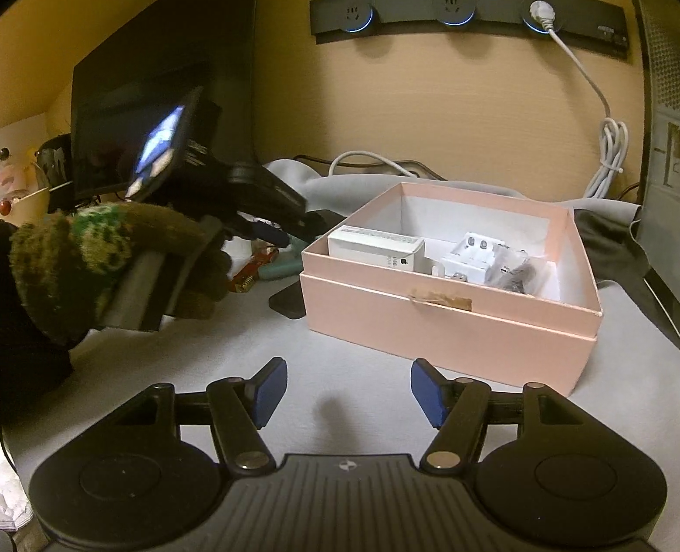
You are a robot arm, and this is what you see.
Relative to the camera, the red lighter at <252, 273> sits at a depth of 0.340 meters.
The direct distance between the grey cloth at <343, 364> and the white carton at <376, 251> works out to 0.082 meters.
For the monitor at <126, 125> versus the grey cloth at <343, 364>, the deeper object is the monitor.
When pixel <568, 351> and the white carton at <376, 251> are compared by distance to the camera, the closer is pixel <568, 351>.
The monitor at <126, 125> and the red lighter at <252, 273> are 0.504 meters apart.
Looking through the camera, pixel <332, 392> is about 0.199 meters away.
